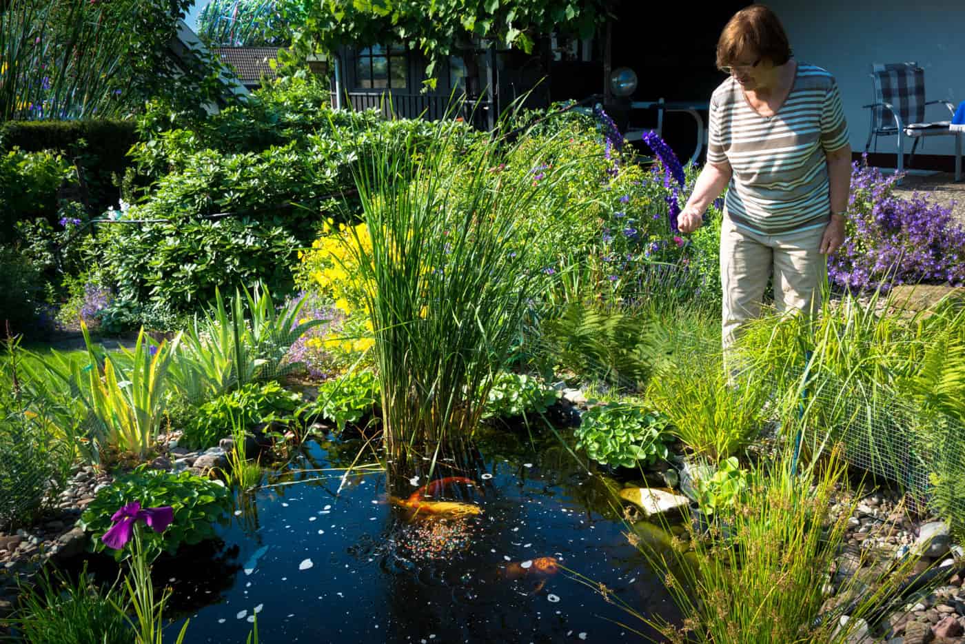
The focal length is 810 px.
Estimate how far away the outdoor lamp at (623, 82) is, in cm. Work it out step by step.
Opposite edges: (623, 67), (623, 97)
Real span ≈ 34.4 cm
Span in the image = 97 − 67 = 30 px
Distance from the camera = focal length × real span / span in the image = 810 × 34.4 / 30 = 928.8 cm
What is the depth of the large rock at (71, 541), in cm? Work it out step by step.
Opposite edges: (58, 543), (85, 543)
Real span ≈ 8.7 cm
Span in the image = 85 − 58 = 27 px
Distance from the camera = focal length × real span / span in the image = 810 × 8.7 / 27 = 261.0 cm
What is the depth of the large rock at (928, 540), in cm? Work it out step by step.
Opposite edges: (913, 542), (950, 542)
Real span ≈ 10.4 cm
Span in the image = 950 − 913 = 37 px
Distance from the camera = focal length × real span / span in the image = 810 × 10.4 / 37 = 227.7 cm
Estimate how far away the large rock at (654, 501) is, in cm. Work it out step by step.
Opposite edges: (621, 498), (689, 501)
Real span ≈ 24.7 cm
Span in the image = √((689 − 621)² + (501 − 498)²) = 68 px
Distance from the camera = focal length × real span / span in the image = 810 × 24.7 / 68 = 294.2 cm
